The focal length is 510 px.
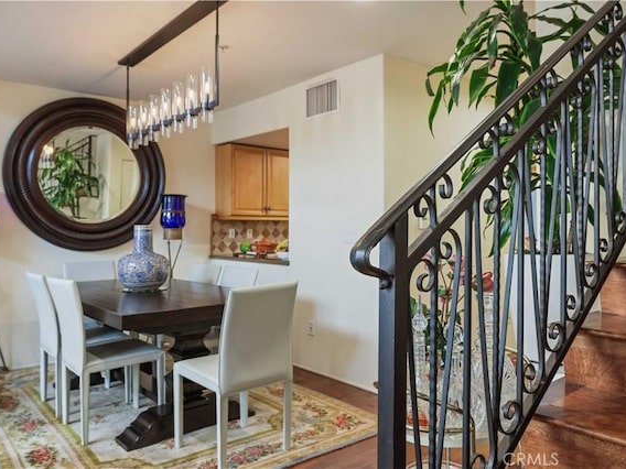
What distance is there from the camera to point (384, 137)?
12.3 ft

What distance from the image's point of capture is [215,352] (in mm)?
3732

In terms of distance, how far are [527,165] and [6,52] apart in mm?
3910

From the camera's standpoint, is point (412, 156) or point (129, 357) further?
point (412, 156)

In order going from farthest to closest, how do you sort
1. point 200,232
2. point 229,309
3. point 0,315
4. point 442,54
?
point 200,232 → point 0,315 → point 442,54 → point 229,309

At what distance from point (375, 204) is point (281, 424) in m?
1.68

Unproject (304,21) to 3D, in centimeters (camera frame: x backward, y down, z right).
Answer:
(-314, -132, -5)

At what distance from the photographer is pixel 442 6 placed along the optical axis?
2.93 m

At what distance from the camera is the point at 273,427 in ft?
10.3

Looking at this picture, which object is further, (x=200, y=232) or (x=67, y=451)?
(x=200, y=232)

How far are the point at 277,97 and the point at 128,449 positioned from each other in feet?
10.6

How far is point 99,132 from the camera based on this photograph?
503 centimetres

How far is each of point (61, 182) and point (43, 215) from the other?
36cm

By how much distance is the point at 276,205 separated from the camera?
19.5ft

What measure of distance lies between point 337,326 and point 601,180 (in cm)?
263

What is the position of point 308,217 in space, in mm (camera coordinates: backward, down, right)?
(-4419, -149, -43)

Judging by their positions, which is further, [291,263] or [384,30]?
[291,263]

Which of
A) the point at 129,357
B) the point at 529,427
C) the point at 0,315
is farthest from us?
the point at 0,315

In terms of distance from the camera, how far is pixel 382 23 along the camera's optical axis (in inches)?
126

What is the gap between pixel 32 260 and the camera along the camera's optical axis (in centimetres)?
471

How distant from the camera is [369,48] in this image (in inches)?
143

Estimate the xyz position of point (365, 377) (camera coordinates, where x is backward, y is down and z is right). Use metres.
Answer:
(-3.90, 1.10, 0.40)

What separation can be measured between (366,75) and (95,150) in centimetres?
281
